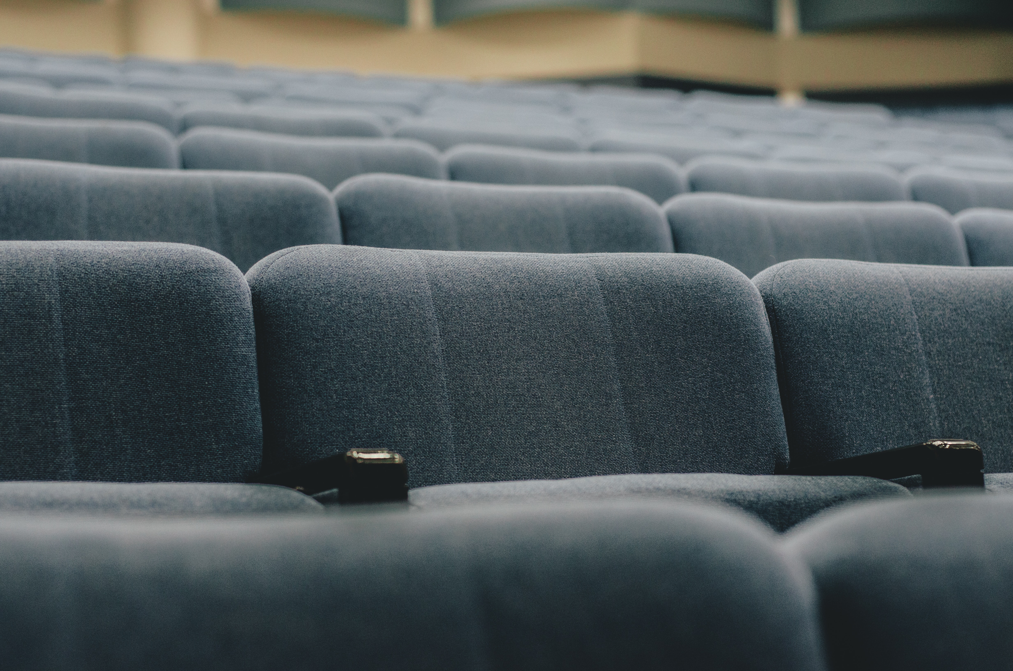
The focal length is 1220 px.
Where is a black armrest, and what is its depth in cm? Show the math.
Pixel: (914, 463)
Edges: (788, 469), (983, 461)
Size in pixels = sqrt((983 - 788)^2 + (469 - 461)^2) = 195 px
True size ≈ 17.2 cm
Depth = focal length * true size / size in pixels = 1220 * 17.2 / 195 = 107.6 cm
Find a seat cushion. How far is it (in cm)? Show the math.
Pixel: (515, 363)
Edges: (259, 347), (774, 379)
Size in pixels = sqrt((774 - 259)^2 + (379 - 347)^2) = 516 px
True size ≈ 49.7 cm
Depth = focal length * true size / size in pixels = 1220 * 49.7 / 516 = 117.5 cm
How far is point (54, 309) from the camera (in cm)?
106.3
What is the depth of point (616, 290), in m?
1.25
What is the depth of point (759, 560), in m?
0.72
